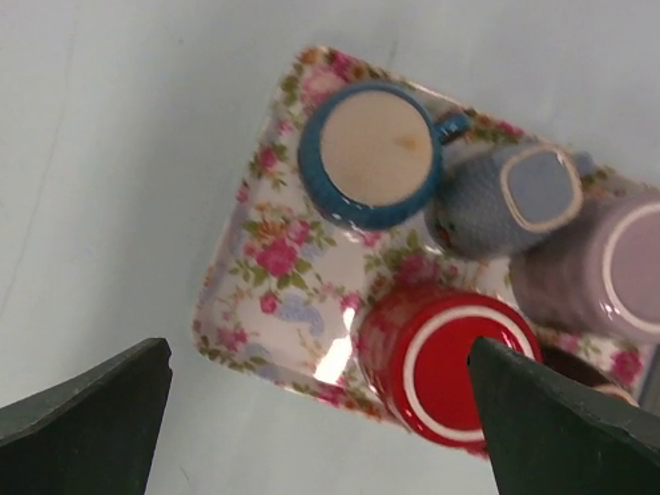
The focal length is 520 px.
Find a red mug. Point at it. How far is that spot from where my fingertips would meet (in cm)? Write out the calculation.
Where the fingertips would meet: at (318, 347), depth ≈ 14.9 cm
Red mug: at (446, 365), depth ≈ 26.5 cm
Ahead = object depth − fingertip depth = 26.5 − 14.9 = 11.6 cm
Right of the fingertips ≈ 6.4 cm
Down from the fingertips ≈ 2.2 cm
Distance = √(ahead² + right² + down²) = √(11.6² + 6.4² + 2.2²) = 13.4 cm
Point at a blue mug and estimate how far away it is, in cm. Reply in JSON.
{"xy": [371, 151], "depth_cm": 28.3}
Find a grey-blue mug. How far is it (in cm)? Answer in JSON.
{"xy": [516, 200], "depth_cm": 26.4}
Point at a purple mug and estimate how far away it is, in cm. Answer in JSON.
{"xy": [636, 269], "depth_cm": 27.6}
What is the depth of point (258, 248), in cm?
34.1
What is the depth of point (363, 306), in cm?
34.7
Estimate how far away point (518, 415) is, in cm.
11.2
